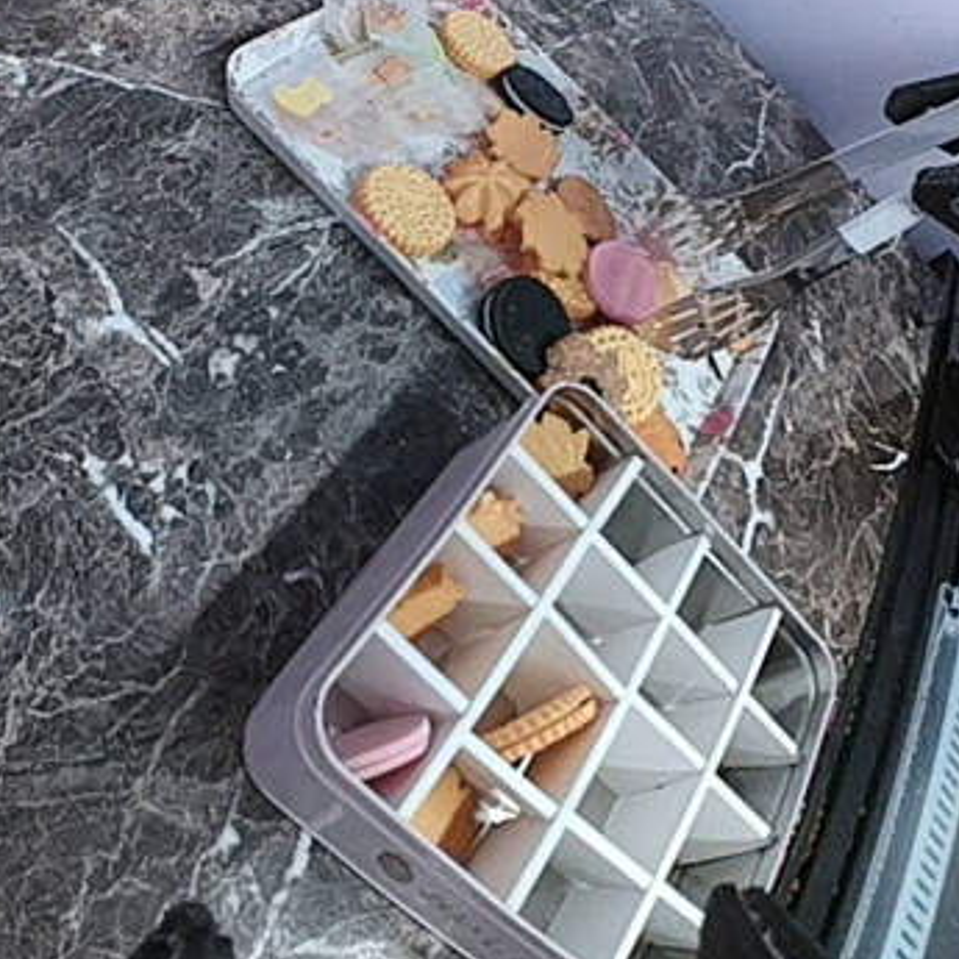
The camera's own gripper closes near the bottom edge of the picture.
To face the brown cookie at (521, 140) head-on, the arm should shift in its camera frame up.
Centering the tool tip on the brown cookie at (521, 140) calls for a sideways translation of 3cm to the right.
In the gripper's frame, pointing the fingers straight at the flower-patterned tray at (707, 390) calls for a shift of 13cm to the right and 9cm down.
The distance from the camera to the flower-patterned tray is 50cm.
